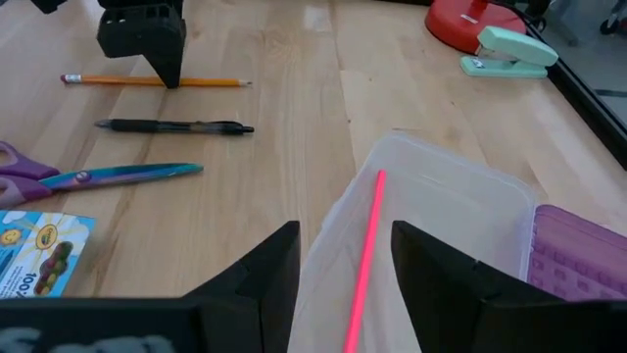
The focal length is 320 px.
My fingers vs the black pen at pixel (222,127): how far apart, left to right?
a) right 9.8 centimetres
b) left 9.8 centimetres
b

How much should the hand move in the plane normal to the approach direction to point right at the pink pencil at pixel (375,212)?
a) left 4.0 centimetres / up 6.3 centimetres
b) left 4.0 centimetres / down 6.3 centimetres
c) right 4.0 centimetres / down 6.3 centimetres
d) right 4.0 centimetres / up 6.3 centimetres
c

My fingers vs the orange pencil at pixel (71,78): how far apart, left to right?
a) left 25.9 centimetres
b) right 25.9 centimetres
a

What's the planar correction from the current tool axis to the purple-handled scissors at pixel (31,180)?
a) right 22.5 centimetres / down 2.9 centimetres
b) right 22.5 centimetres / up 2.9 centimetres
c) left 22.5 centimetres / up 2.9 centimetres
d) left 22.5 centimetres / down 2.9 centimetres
d

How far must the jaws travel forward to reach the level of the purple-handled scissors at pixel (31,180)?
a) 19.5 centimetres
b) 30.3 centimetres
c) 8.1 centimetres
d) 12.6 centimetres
d

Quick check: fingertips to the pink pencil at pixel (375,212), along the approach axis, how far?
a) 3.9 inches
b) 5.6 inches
b

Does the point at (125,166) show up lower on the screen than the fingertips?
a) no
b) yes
a

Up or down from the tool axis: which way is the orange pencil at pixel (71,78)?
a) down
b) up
b

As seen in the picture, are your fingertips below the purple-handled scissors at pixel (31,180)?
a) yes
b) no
a

